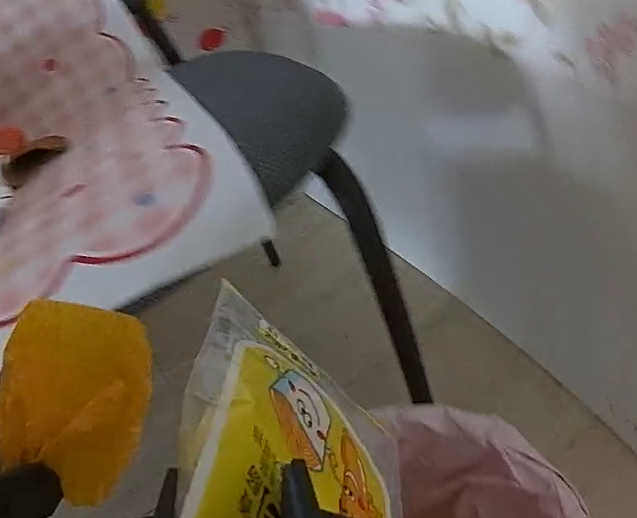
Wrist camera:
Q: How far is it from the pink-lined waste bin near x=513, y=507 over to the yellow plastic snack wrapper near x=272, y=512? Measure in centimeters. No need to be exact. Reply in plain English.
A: distance from the pink-lined waste bin near x=513, y=507 to the yellow plastic snack wrapper near x=272, y=512 is roughly 25 centimeters
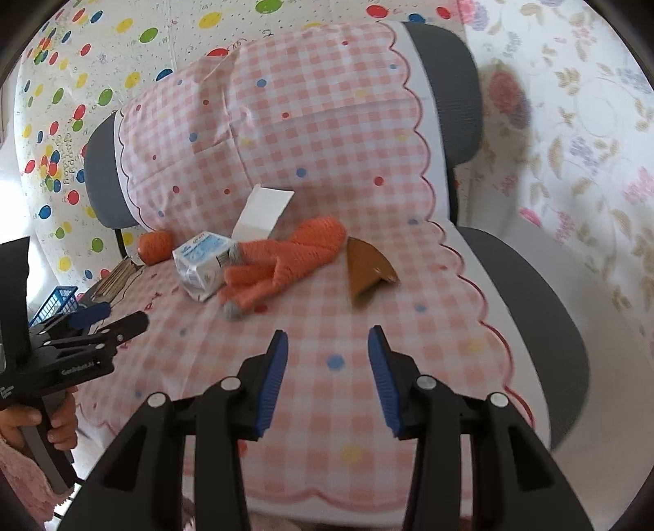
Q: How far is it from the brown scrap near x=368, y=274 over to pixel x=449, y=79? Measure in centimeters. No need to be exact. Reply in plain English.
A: distance from the brown scrap near x=368, y=274 to pixel x=449, y=79 is roughly 32 centimeters
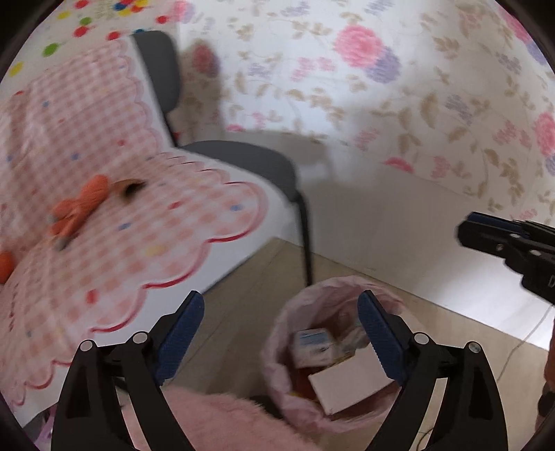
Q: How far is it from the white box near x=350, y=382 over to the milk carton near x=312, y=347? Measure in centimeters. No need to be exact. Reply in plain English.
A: distance from the white box near x=350, y=382 to the milk carton near x=312, y=347 is roughly 10 centimeters
